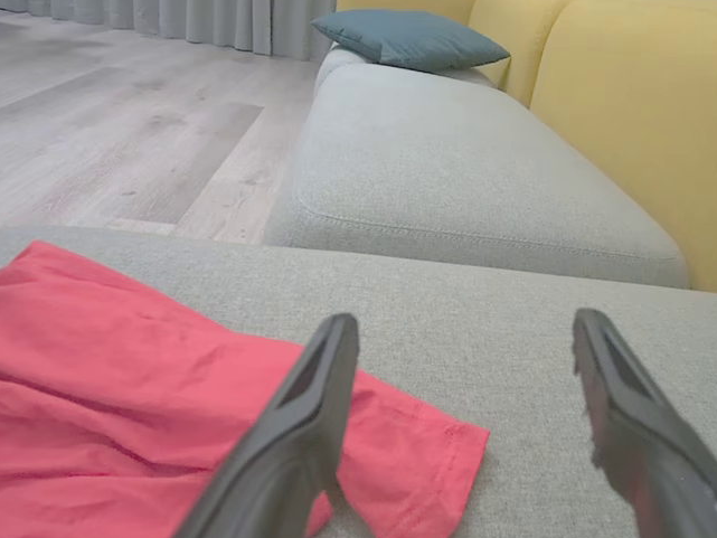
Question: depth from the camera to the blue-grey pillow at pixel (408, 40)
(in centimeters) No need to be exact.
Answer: Approximately 163 cm.

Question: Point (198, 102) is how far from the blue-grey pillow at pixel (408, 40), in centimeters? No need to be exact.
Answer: Approximately 105 cm.

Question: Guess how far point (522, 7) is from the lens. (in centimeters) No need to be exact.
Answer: Approximately 175 cm.

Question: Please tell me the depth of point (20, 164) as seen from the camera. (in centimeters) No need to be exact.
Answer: Approximately 152 cm.

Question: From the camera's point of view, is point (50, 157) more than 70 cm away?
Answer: Yes.

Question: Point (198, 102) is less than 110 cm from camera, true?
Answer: No.

